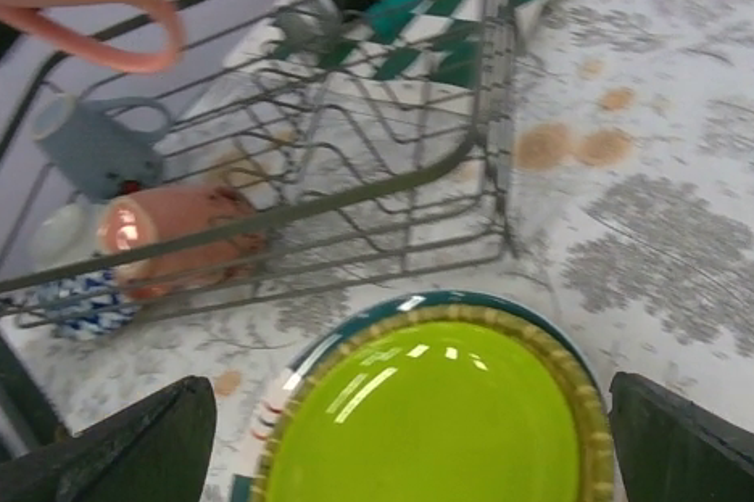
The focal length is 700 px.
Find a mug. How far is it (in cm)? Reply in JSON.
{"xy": [107, 156], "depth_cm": 52.6}
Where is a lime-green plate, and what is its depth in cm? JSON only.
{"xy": [424, 473], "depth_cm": 31.8}
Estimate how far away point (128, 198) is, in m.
0.401
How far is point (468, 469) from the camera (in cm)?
30.8
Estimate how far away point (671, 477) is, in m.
0.114
